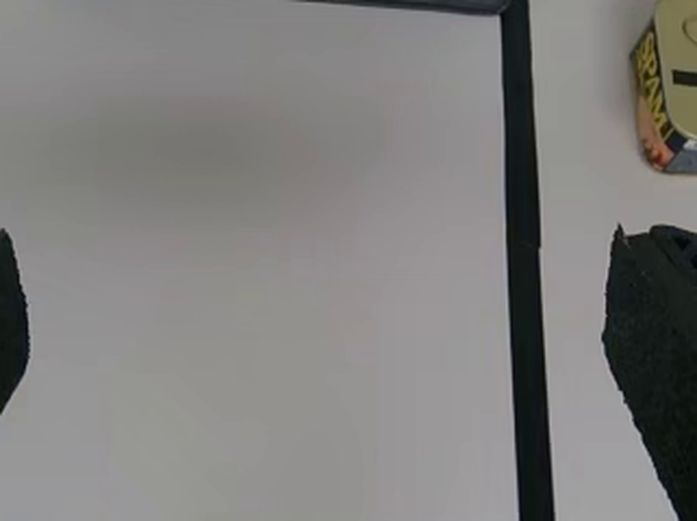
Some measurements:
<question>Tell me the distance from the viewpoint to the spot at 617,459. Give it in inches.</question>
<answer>roughly 17.0 inches</answer>
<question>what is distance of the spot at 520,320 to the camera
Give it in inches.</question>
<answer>roughly 17.9 inches</answer>
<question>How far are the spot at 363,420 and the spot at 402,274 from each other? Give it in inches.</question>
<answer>roughly 3.2 inches</answer>
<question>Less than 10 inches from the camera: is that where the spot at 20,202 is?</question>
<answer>no</answer>
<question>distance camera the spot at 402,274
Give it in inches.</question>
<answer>roughly 18.2 inches</answer>
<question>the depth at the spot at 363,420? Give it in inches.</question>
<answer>roughly 17.1 inches</answer>
